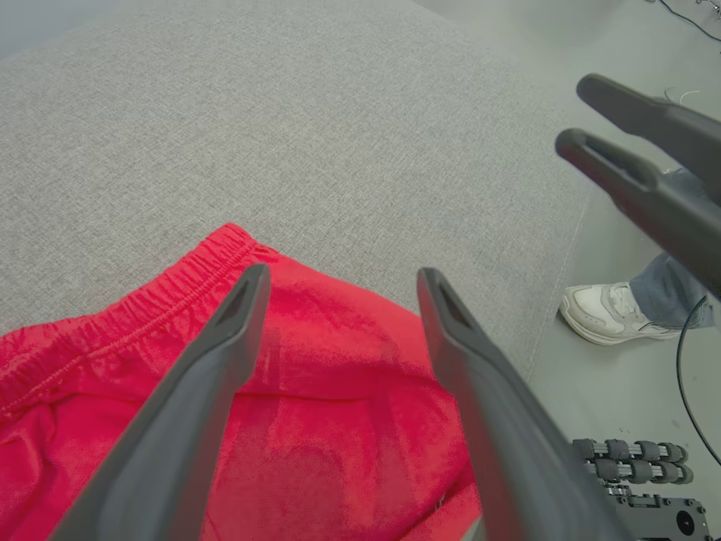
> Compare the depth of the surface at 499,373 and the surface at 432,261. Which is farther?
the surface at 432,261
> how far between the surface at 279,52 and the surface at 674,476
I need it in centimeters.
I'd say 52.7 cm.
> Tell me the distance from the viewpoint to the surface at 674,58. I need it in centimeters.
Looks like 129.8 cm.
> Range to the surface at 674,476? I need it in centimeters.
35.6 cm or so.
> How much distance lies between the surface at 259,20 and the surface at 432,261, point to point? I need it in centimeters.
About 27.7 cm.
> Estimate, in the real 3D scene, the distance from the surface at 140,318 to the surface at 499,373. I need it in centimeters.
My estimate is 12.8 cm.
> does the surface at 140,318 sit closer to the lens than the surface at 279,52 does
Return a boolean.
True
